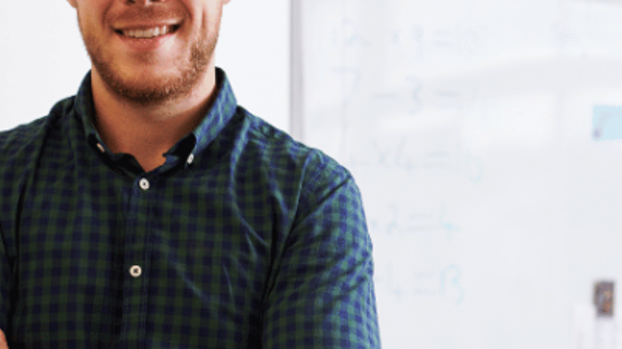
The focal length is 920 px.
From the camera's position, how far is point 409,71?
88.1 inches

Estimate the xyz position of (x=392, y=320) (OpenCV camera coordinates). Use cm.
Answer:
(19, 34, 219)

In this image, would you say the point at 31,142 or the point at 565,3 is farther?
the point at 565,3

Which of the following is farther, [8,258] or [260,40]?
[260,40]

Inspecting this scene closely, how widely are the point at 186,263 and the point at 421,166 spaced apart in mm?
1252

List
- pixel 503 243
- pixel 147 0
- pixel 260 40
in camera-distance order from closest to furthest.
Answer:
pixel 147 0
pixel 260 40
pixel 503 243

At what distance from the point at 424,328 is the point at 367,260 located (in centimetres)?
116

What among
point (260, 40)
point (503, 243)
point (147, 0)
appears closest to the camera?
point (147, 0)

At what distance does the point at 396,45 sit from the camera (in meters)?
2.21

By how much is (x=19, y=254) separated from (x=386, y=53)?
51.3 inches

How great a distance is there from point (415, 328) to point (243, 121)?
119 cm

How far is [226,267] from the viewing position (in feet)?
3.52

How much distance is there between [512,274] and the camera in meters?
2.39

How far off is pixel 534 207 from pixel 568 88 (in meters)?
0.35

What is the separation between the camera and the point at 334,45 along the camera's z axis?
6.94 ft

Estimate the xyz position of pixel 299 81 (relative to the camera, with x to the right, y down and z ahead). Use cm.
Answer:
(-3, -21, 206)

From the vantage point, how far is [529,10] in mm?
2447

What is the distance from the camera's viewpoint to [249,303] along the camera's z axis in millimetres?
1071

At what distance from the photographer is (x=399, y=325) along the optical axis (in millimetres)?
2198

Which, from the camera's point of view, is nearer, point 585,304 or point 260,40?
point 260,40

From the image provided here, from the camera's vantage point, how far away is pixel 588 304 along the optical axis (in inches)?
99.2

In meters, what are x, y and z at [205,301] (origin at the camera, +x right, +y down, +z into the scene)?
(-0.12, 0.15, 1.06)

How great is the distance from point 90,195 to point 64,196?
3cm
